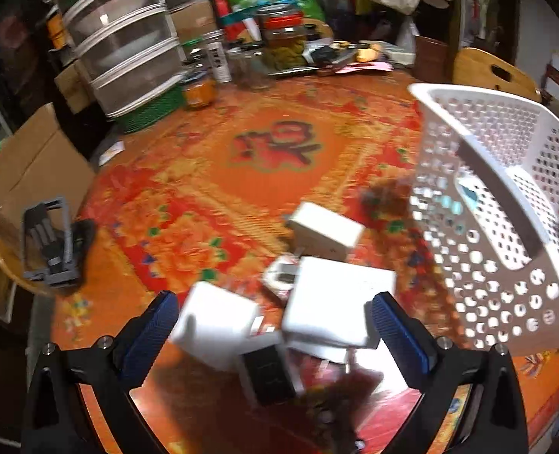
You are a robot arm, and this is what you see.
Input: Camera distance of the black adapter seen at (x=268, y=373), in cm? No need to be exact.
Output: 11 cm
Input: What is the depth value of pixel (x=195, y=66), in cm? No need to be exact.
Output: 41 cm
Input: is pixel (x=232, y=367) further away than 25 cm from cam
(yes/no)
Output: No
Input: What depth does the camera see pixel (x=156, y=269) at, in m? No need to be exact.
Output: 0.23 m
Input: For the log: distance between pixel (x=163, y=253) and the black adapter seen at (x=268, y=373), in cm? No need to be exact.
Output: 19 cm
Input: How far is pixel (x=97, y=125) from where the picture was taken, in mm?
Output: 755 mm
